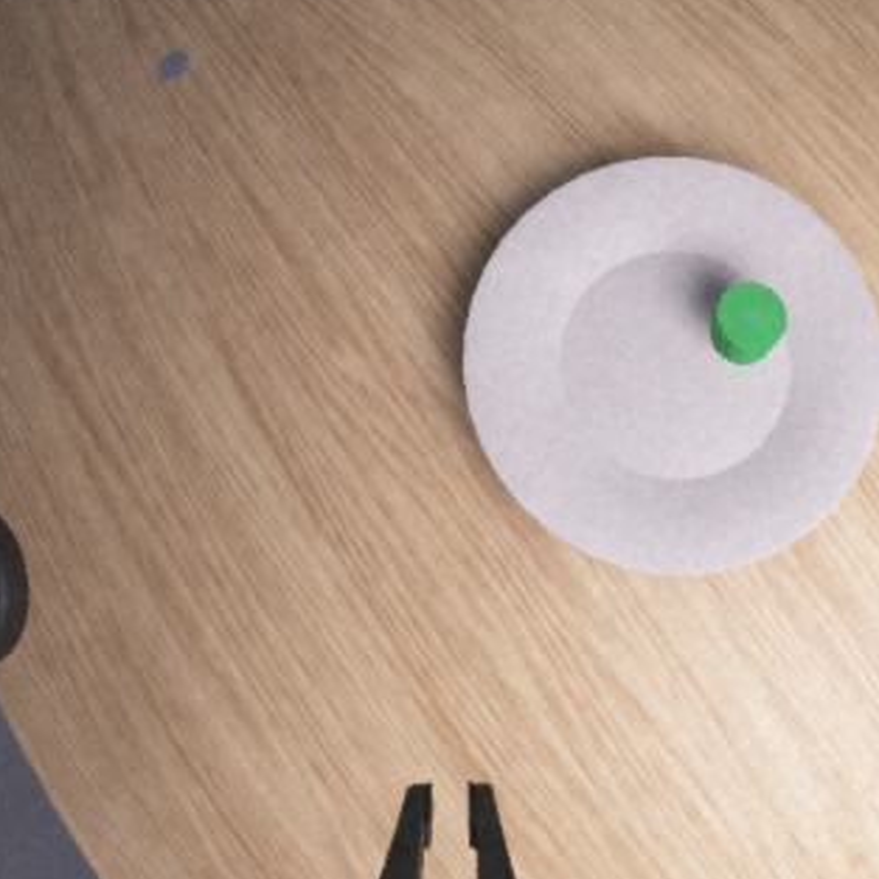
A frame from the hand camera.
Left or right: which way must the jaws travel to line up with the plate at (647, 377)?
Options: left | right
right
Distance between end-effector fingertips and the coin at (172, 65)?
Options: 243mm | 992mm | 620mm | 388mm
388mm
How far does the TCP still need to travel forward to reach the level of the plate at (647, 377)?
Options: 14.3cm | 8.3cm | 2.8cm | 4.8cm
14.3cm
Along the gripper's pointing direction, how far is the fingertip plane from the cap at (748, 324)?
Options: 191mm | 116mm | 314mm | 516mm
116mm
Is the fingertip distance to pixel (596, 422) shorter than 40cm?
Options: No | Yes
Yes
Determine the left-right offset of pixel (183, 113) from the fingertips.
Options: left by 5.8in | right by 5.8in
left by 5.8in
